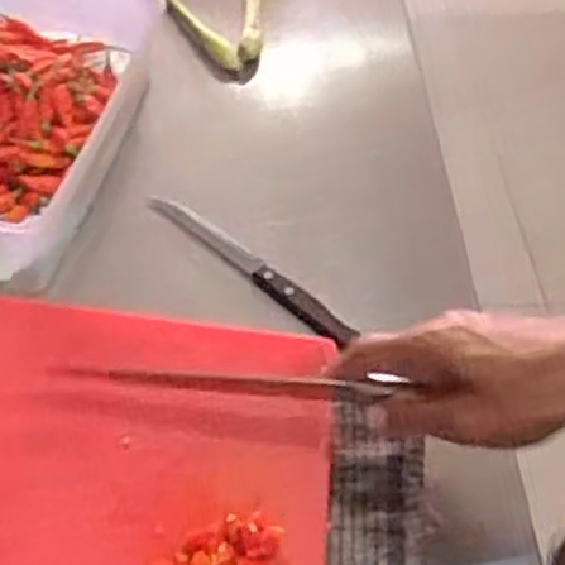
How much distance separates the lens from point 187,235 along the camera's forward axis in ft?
2.321

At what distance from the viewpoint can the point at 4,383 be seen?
57.4 centimetres

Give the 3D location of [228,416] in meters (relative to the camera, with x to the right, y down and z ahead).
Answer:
(-0.034, 0.082, 0.594)

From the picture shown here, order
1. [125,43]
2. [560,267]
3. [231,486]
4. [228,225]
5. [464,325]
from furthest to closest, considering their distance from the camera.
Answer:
[560,267], [125,43], [228,225], [231,486], [464,325]

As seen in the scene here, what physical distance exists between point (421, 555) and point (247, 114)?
41.3 centimetres

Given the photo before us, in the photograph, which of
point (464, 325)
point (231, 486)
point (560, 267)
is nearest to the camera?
point (464, 325)

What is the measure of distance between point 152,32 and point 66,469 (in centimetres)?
39.5

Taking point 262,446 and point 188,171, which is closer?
point 262,446

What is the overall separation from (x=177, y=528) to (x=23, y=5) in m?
0.478

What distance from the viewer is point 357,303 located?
0.704m

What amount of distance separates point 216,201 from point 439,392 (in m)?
0.293

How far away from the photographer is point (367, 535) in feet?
1.895

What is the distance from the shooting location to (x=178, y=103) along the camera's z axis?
767 millimetres

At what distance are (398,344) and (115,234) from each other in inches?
10.47

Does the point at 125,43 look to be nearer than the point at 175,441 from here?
No

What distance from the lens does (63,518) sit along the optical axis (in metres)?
0.551

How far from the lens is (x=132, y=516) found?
555 mm

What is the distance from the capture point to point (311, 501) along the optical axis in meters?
0.566

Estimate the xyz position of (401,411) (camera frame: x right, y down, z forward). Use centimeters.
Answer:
(6.5, 7.0, 53.0)

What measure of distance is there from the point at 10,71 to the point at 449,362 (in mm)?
428

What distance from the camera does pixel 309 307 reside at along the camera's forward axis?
0.667 meters

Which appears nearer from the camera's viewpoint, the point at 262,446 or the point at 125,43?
the point at 262,446

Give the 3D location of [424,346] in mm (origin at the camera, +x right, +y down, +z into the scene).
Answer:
(76, 34, 511)
